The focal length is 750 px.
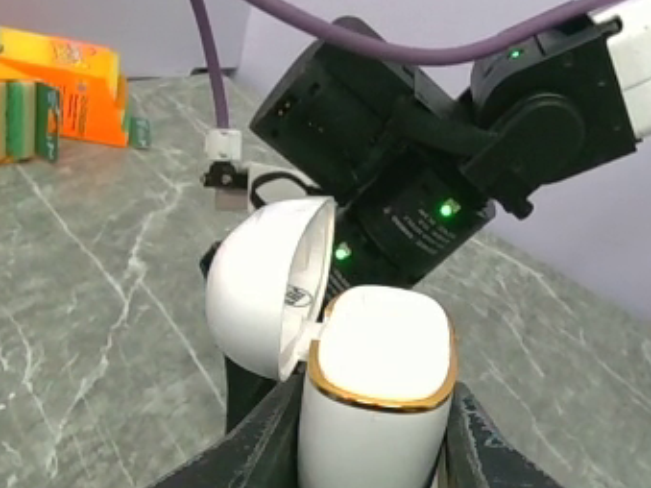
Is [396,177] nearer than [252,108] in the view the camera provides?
Yes

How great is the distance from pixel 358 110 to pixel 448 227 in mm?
71

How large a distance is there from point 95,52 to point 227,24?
26.9 centimetres

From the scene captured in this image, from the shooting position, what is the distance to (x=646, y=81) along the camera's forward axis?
0.318m

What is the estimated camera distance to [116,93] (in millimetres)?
739

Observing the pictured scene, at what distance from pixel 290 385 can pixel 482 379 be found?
1.580 feet

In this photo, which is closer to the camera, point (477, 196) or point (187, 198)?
point (477, 196)

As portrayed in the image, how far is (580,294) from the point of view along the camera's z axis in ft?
2.475

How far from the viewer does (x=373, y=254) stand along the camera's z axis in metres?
0.379

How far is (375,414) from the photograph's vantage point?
100mm

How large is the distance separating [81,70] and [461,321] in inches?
16.10

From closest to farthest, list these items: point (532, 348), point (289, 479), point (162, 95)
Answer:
point (289, 479) < point (532, 348) < point (162, 95)

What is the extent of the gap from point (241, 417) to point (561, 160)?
0.232 m

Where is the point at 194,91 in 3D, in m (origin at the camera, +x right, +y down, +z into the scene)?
(-0.150, -0.177, 0.921)

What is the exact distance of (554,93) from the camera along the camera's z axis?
321 mm

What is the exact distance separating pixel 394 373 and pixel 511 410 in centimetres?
48.7

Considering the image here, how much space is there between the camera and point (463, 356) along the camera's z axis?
0.609 meters

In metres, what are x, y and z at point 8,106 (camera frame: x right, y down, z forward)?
(-0.255, -0.110, 0.652)

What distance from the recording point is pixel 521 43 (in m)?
0.341

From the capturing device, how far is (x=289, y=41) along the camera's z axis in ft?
3.212

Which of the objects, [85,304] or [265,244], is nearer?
[265,244]

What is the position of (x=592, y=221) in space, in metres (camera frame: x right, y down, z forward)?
(0.290, -0.024, 0.795)

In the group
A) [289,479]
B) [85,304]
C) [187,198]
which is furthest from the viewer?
[187,198]
